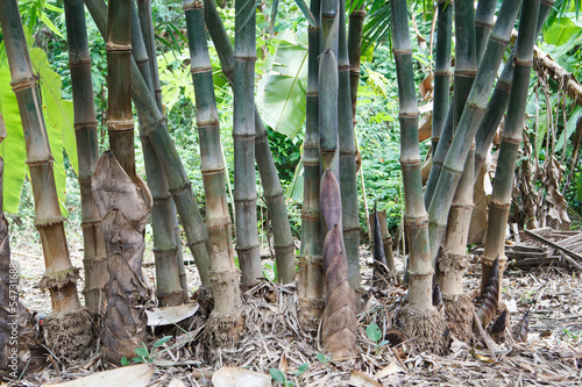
### how far is the fallen leaf at (x=114, y=378) from the broad green leaf at (x=56, y=120) in real life
I need it in metres.
About 1.7 metres

### What's farther from the viewpoint: the broad green leaf at (x=56, y=120) or the fallen leaf at (x=114, y=378)?
The broad green leaf

### depth of the surface at (x=64, y=322)
I need it in metres.
About 3.0 metres

### Depth to the surface at (x=68, y=315), please. I need it in metres.
About 3.0 metres

### What is the depth value of the surface at (x=338, y=259) (metres)?
About 2.9 metres

